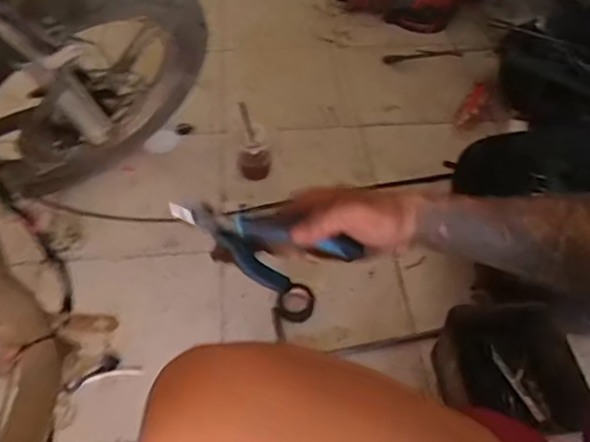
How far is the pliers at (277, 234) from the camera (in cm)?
47.5
